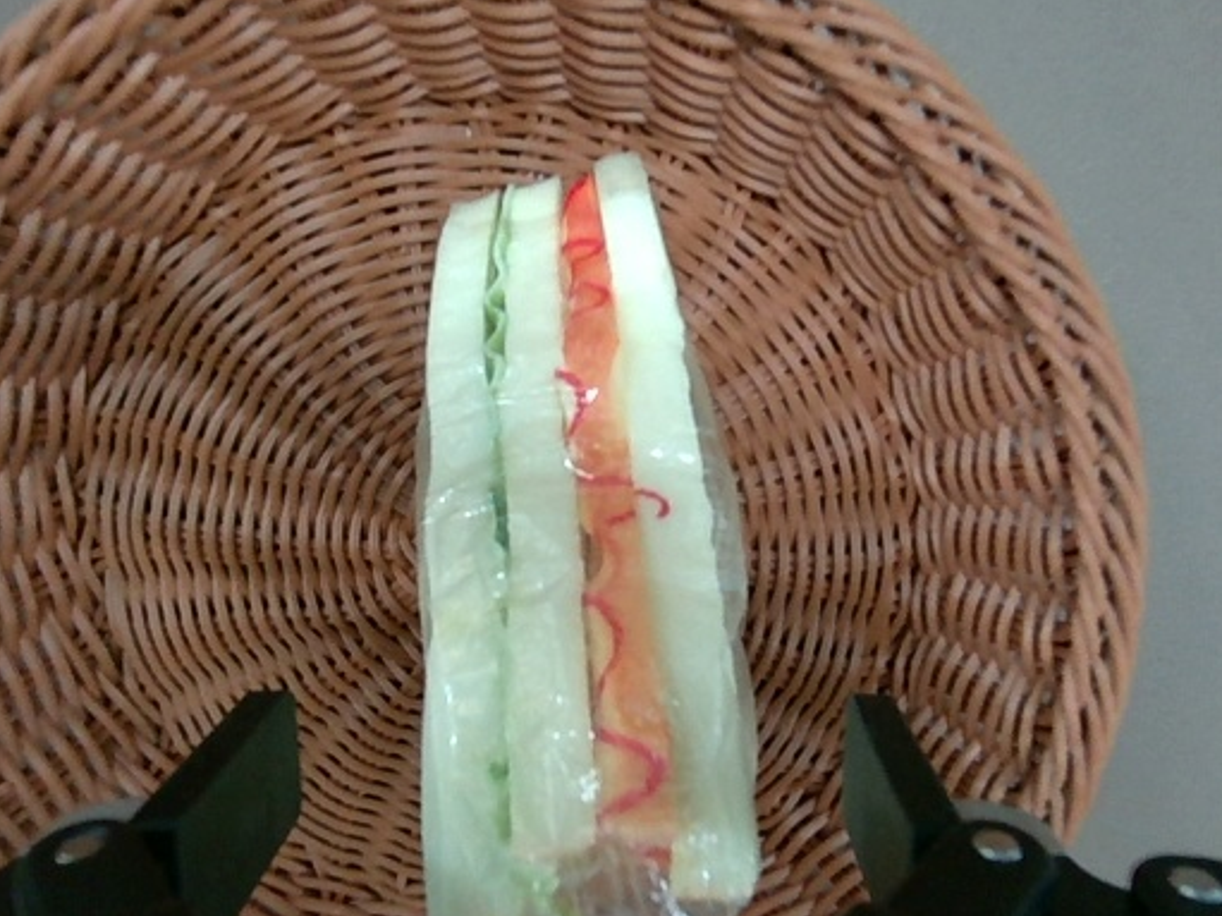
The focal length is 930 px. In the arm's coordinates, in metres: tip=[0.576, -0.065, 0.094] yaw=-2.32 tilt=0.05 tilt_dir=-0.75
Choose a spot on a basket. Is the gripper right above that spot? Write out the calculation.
Basket: pixel (902, 302)
Where the gripper would land: (578, 708)
Gap right in the image ≈ 0.074 m
Gap up in the image ≈ 0.070 m
Image right, in the arm's axes = (cos(yaw), sin(yaw)) = (cos(-2.32), sin(-2.32)) = (-0.681, -0.732)
Image up, in the arm's axes = (-sin(yaw), cos(yaw)) = (0.732, -0.681)
Move = gap right * image right + gap up * image up = 0.074 * (-0.681, -0.732) + 0.070 * (0.732, -0.681) = (0.001, -0.102) m
Target = tip + move = (0.576, -0.065) + (0.001, -0.102) = (0.577, -0.167) m
Distance to move = sqrt(0.001^2 + (-0.102)^2) = 0.102 m
Lined up (within 0.02 m)? 0.102 >= 0.02, so no
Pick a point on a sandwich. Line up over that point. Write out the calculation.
Sandwich: pixel (575, 594)
Where the gripper would land: (578, 708)
Gap right in the image ≈ 0.001 m
Gap up in the image ≈ 0.025 m
Image right, in the arm's axes = (cos(yaw), sin(yaw)) = (cos(-2.32), sin(-2.32)) = (-0.681, -0.732)
Image up, in the arm's axes = (-sin(yaw), cos(yaw)) = (0.732, -0.681)
Move = gap right * image right + gap up * image up = 0.001 * (-0.681, -0.732) + 0.025 * (0.732, -0.681) = (0.018, -0.018) m
Target = tip + move = (0.576, -0.065) + (0.018, -0.018) = (0.594, -0.083) m
Distance to move = sqrt(0.018^2 + (-0.018)^2) = 0.025 m
Already lined up (within 0.02 m)? 0.025 >= 0.02, so no
